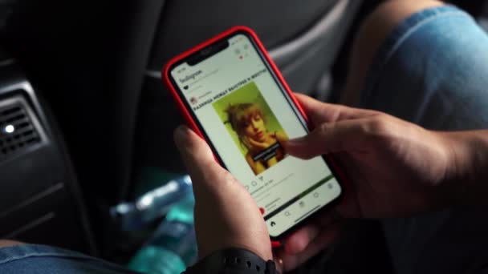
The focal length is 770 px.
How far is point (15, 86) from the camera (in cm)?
54.9
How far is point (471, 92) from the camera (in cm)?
52.8
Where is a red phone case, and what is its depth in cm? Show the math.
Location: (275, 72)
Endpoints: (182, 53), (346, 179)
Size in the image = √((346 − 182)² + (179 − 53)²) = 207 px
Actual size ≈ 14.4 cm
Distance from the camera = focal length × actual size / size in the image = 770 × 14.4 / 207 = 53.6 cm
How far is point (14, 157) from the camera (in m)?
0.543
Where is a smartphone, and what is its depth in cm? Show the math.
Location: (252, 126)
Endpoints: (199, 46), (310, 217)
Size in the image = √((310 − 199)² + (217 − 46)²) = 204 px
Actual size ≈ 14.6 cm
Distance from the camera = focal length × actual size / size in the image = 770 × 14.6 / 204 = 55.1 cm
